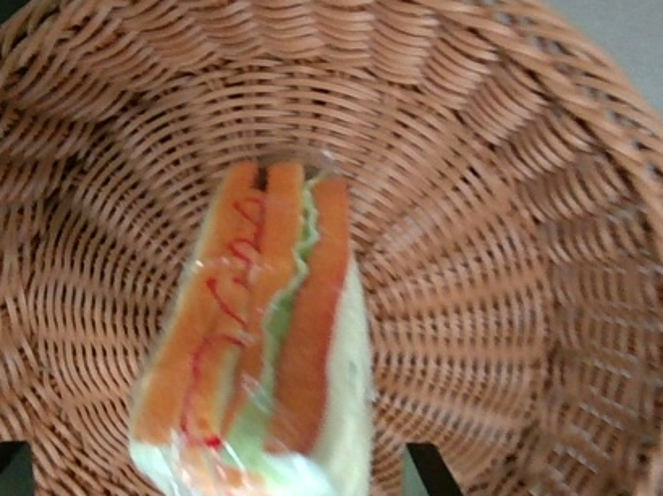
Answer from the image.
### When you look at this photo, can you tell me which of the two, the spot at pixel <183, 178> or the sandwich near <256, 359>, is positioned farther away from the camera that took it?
The spot at pixel <183, 178>

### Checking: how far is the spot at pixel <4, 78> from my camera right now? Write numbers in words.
Nineteen centimetres

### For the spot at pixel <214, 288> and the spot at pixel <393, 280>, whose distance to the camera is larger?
The spot at pixel <393, 280>

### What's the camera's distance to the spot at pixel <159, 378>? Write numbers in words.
Fifteen centimetres

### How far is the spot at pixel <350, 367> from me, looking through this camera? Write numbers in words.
Seventeen centimetres

